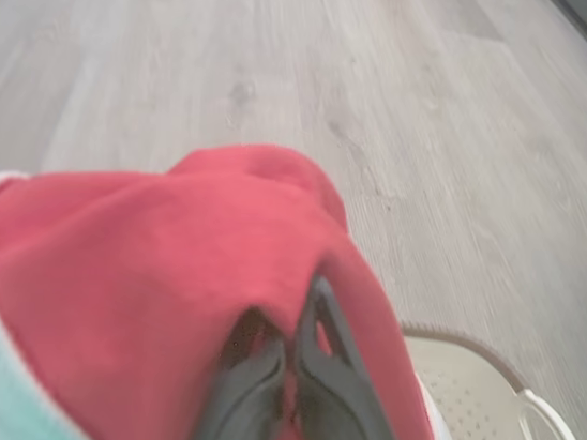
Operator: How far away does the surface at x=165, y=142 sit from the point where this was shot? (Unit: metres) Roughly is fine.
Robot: 0.80 metres.
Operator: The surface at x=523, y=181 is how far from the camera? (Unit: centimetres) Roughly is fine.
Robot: 90 centimetres.
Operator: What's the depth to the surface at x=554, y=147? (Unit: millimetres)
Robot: 1003 millimetres.
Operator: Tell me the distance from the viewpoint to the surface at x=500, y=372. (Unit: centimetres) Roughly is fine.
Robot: 44 centimetres.
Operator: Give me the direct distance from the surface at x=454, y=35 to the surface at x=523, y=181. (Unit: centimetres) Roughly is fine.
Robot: 54 centimetres.
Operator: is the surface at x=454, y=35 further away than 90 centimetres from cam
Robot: Yes.
